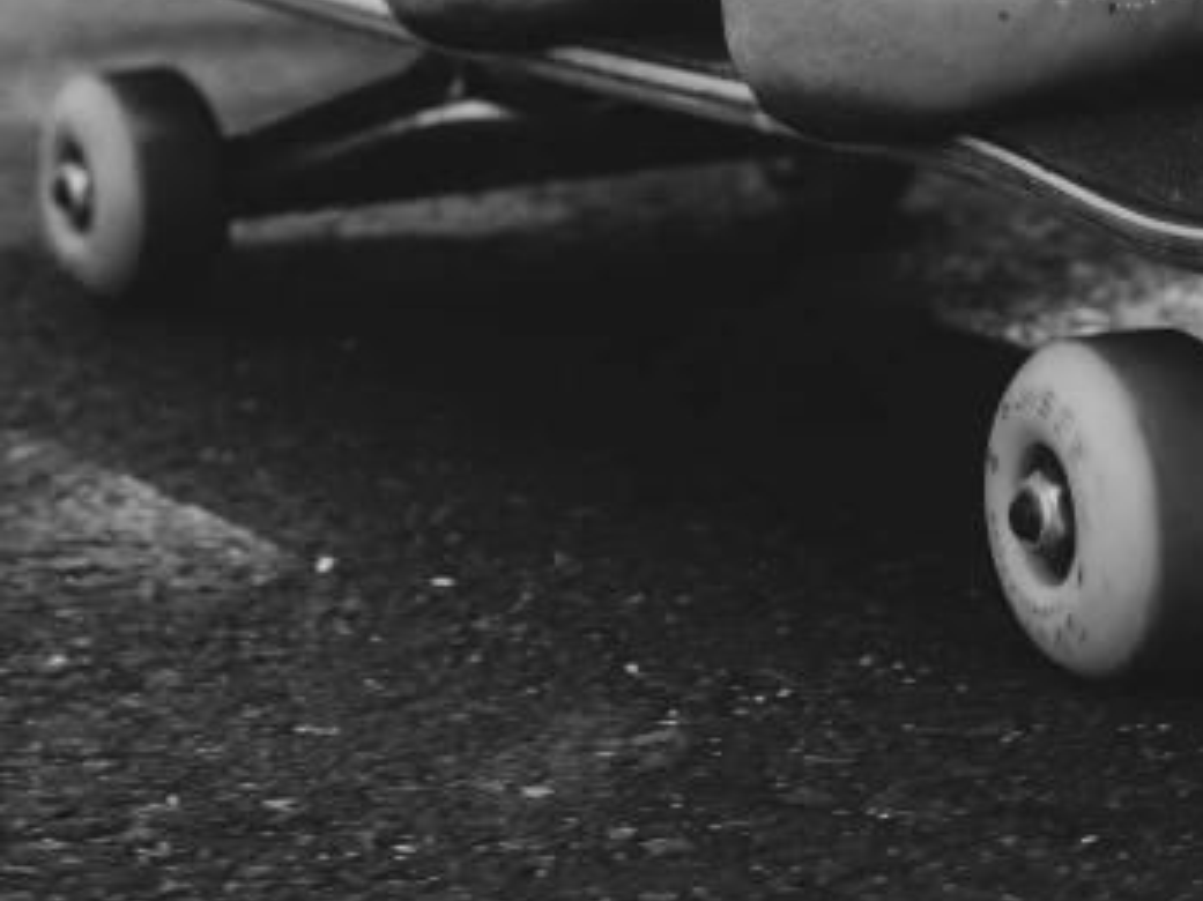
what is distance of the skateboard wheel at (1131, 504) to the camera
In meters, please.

0.987 m.

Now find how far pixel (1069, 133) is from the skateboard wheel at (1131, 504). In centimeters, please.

8.5 cm.

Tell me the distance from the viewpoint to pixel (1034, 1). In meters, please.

1.052 m.

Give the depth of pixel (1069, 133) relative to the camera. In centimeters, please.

105.0 cm.

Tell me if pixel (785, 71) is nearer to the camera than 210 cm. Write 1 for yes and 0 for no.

1

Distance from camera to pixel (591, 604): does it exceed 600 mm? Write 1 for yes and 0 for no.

1

